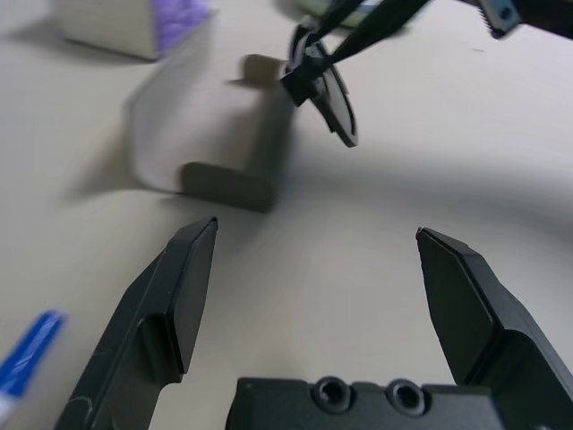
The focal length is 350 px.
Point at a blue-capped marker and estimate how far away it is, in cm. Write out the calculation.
Pixel: (16, 369)
Edges: (8, 356), (33, 371)
Apparent size = √((33 - 8)² + (371 - 356)²) = 29 px
Physical size ≈ 1.1 cm
Distance from the camera = focal length × physical size / apparent size = 350 × 1.1 / 29 = 13.3 cm
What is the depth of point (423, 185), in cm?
26.3
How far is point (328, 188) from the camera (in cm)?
24.8
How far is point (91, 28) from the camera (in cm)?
31.3
